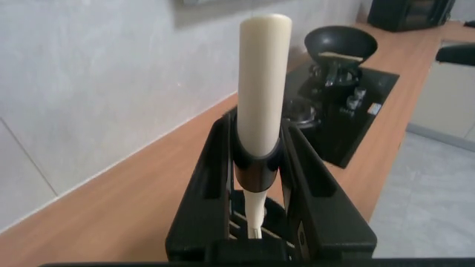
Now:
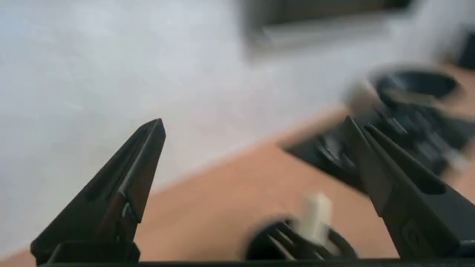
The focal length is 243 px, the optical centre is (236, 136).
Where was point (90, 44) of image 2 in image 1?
out of view
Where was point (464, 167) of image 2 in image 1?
[381, 117]
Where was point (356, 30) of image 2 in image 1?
out of view
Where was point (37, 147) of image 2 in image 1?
out of view
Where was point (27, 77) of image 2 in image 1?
out of view
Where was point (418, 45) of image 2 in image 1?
[339, 4]
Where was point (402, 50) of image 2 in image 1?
[326, 9]
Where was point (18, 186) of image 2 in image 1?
out of view
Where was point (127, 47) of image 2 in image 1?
out of view
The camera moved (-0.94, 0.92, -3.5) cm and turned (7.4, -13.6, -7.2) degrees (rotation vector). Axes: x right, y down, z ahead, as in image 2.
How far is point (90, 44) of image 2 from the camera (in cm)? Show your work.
Same point in image 1: out of view, so can't triangulate
Depth by eye ≈ 46.7 cm
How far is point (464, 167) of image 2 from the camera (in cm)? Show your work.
Same point in image 1: (381, 117)
Lens distortion: too large to triangulate
Depth by eye ≈ 68.4 cm
